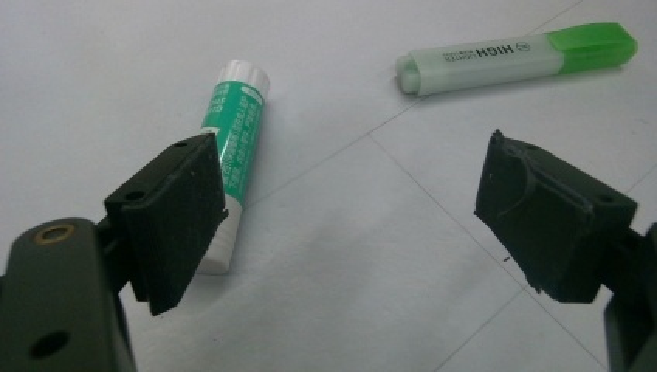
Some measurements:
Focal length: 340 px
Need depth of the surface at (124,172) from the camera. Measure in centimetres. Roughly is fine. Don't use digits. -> sixteen centimetres
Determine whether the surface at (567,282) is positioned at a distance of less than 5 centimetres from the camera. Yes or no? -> no
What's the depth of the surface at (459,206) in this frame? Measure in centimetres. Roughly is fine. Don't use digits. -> fourteen centimetres
